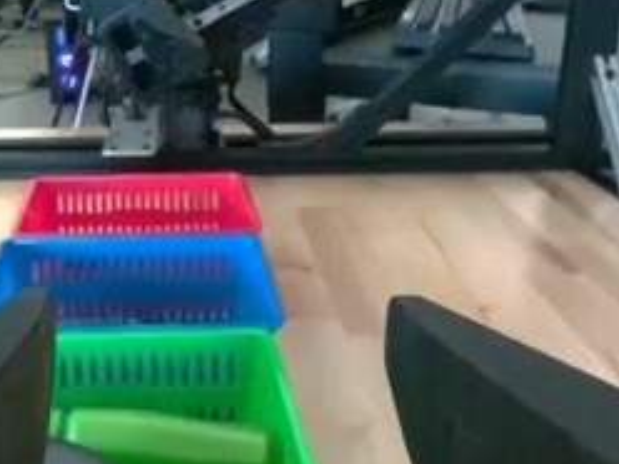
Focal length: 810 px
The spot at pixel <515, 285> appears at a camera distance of 57.7 centimeters.
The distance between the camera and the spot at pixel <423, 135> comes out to 84.2 centimeters.
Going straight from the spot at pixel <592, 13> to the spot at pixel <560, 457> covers 76.3 centimeters.
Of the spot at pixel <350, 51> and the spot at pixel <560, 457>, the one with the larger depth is the spot at pixel <350, 51>.
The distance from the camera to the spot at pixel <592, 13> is 77.2 centimeters.
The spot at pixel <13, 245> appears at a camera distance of 45.4 centimeters.
